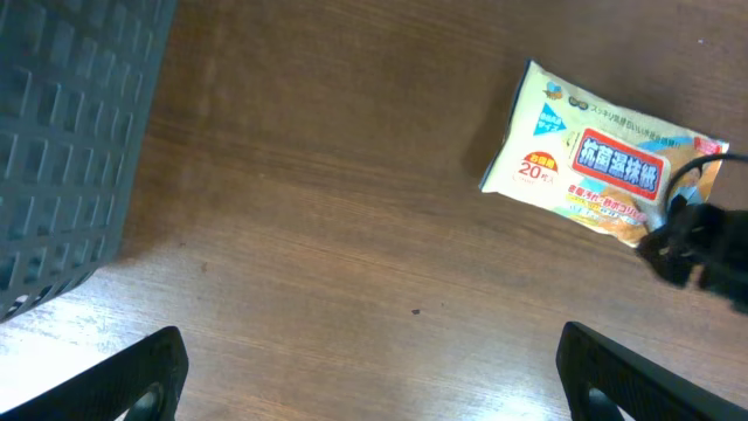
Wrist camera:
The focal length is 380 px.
Which side, right or left, should the arm veer to avoid clipping the package?

Left.

Going to the package and then back again, does the gripper move rightward first, in the camera's view?

Yes.

